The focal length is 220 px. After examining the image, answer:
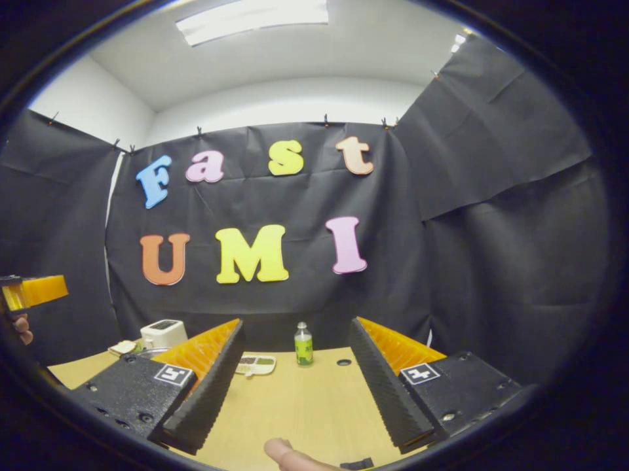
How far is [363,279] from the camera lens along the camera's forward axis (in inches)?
39.62

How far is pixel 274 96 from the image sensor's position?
1413 mm

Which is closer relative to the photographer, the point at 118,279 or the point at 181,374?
the point at 181,374

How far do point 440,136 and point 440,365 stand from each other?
112.4 centimetres

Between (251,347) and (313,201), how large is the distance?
897 millimetres

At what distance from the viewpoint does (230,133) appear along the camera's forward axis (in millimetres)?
1076

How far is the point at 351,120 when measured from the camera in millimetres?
1306

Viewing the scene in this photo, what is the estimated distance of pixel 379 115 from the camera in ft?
4.66

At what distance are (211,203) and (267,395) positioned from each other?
39.78 inches

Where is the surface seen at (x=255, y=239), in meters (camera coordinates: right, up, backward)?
(-0.286, -0.023, -1.003)

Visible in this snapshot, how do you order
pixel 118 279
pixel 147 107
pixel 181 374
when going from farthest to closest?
pixel 147 107 > pixel 118 279 > pixel 181 374

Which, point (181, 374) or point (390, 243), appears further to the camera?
point (390, 243)

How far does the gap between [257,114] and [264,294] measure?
1498mm

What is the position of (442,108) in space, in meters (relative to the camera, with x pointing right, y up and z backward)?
(0.654, 0.705, -0.709)

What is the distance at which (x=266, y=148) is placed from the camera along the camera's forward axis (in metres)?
1.10

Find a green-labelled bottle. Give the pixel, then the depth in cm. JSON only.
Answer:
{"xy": [304, 345], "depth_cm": 63.7}

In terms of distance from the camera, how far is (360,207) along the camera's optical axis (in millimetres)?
1073

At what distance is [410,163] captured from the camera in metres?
1.11
